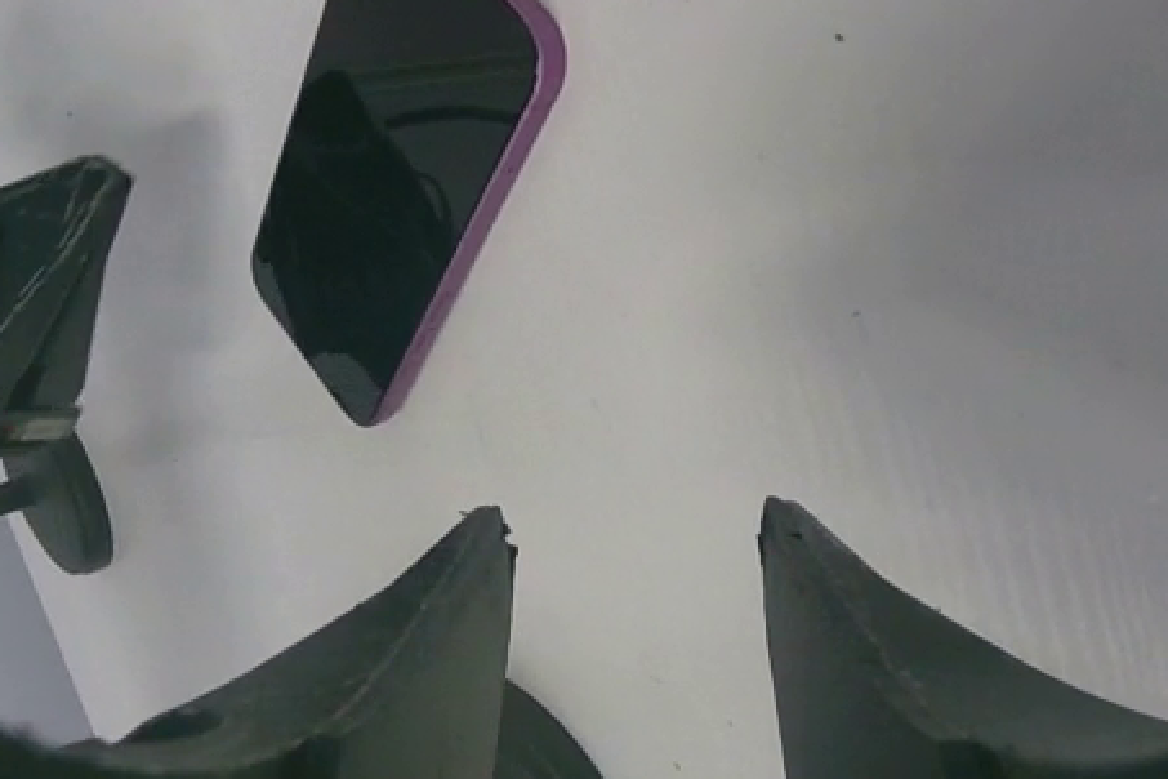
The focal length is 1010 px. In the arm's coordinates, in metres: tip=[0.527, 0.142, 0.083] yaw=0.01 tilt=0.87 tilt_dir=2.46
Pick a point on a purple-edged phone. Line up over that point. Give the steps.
Purple-edged phone: at (431, 78)
Spot straight below the gripper: (871, 399)
Gap right in the picture ≈ -0.116 m
Gap up in the picture ≈ 0.056 m
Picture right, in the arm's axes = (cos(yaw), sin(yaw)) = (cos(0.01), sin(0.01)) = (1.000, 0.010)
Picture up, in the arm's axes = (-sin(yaw), cos(yaw)) = (-0.010, 1.000)
Move = gap right * picture right + gap up * picture up = -0.116 * (1.000, 0.010) + 0.056 * (-0.010, 1.000) = (-0.117, 0.055) m
Goal = tip + move = (0.527, 0.142) + (-0.117, 0.055) = (0.410, 0.197) m
Distance to move = sqrt((-0.117)^2 + 0.055^2) = 0.129 m
Lined up to begin with (within 0.02 m)? 0.129 >= 0.02, so no
